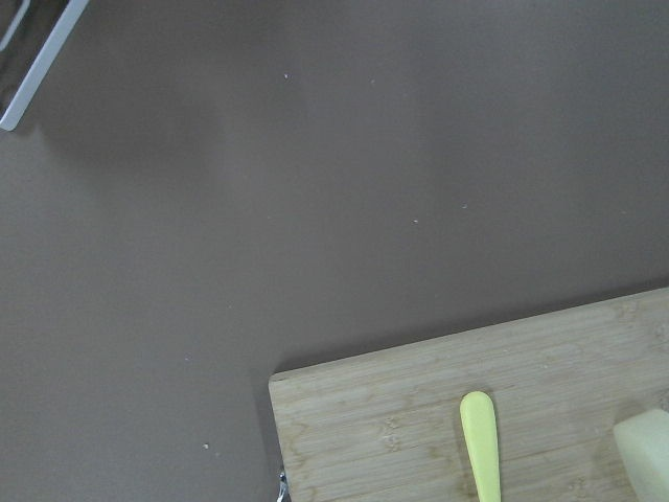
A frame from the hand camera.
measured depth of the point at (x=243, y=368) (centimetres):
32.7
the point at (x=239, y=305) camera depth (centimetres):
32.8
range to the point at (x=352, y=284) (centimetres):
33.1
distance from camera to the point at (x=252, y=302) (centimetres):
32.8
distance from camera to the point at (x=572, y=229) (centimetres):
33.9
the point at (x=212, y=40) camera depth (centimetres):
33.2
Distance (the point at (x=572, y=229), the point at (x=212, y=40)) (centimetres):
28.0
lens-to-point at (x=644, y=464) distance (centimetres):
29.1
